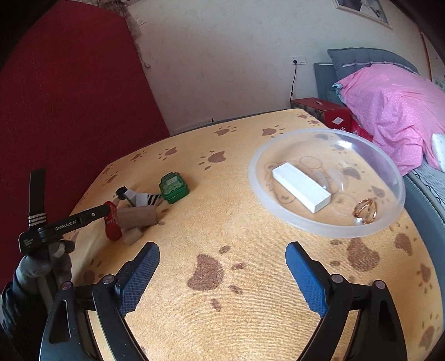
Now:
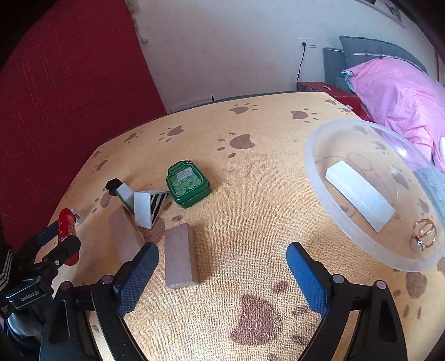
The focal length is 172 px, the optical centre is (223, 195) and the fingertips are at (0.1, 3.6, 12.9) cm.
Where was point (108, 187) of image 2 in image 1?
[117, 193]
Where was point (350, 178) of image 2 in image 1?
[291, 175]
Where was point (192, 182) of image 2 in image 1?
[175, 185]
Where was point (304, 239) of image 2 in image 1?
[246, 218]
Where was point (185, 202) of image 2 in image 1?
[170, 199]
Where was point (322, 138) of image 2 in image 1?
[277, 147]
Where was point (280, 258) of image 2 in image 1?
[226, 231]
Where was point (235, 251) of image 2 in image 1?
[198, 227]
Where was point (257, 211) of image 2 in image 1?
[216, 202]
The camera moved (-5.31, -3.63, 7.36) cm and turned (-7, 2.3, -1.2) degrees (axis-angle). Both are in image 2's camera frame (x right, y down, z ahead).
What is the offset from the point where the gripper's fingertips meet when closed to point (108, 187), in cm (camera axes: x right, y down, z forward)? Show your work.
Same point in image 1: (117, 193)
Lens distortion: noticeable, but triangulation still works here
With the camera's turn undone = (117, 193) rotated by (7, -2.3, 1.2) degrees = (106, 169)
Disparity in y = 169 - 187 = -18 px
Pixels from centre = 169 - 195 = -26 px
Depth = (focal length · move down - pixels from centre · move ahead) / disparity = (172 · (-3.63) - (-26) · 7.36) / (-18) = (-624.36 - (-191.36)) / (-18) = -433 / (-18) = 24.1 cm
Right of the camera ≈ -19.3 cm
Down from the camera ≈ -1.4 cm
From the fingertips = (right, down, depth) - fingertips = (-19.3, -1.4, 24.1) - (0.1, 3.6, 12.9) = (-19.4, -5.0, 11.2) cm
If I closed now, would that point be between the fingertips? no
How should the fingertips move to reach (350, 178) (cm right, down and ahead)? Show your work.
Same point in image 1: (291, 175)
Lens distortion: too large to triangulate
Estimated depth ≈ 14.8 cm
Right of the camera ≈ 13.6 cm
Down from the camera ≈ -1.9 cm
From the fingertips = (right, down, depth) - fingertips = (13.6, -1.9, 14.8) - (0.1, 3.6, 12.9) = (13.5, -5.5, 1.9) cm
If I closed now, would that point be between the fingertips? no
